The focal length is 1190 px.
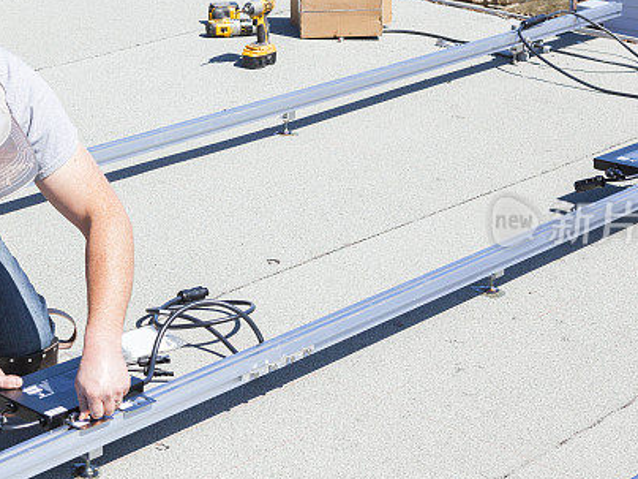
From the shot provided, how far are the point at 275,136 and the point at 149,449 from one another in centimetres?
314

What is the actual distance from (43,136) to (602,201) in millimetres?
2909

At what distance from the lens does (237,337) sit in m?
4.41

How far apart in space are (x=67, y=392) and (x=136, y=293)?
127 centimetres

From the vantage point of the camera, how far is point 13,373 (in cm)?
381

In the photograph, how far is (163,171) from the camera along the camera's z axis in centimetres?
607

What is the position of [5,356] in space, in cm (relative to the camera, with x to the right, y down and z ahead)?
(-101, 38, 378)

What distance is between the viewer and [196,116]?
6841 millimetres

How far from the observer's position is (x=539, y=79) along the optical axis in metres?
7.60

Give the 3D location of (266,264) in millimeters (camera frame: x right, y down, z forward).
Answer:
(-224, 107, 5014)

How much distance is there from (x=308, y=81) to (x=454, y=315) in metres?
3.22

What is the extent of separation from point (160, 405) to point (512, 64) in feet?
16.3

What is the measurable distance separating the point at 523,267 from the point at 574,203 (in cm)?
80

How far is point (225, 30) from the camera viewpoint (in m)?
8.35

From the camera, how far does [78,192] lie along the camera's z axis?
126 inches

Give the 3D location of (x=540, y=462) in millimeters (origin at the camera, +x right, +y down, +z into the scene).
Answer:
(668, 674, 3685)

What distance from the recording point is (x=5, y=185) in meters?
2.79

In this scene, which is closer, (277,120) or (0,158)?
(0,158)

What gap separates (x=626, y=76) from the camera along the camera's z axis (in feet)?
25.2
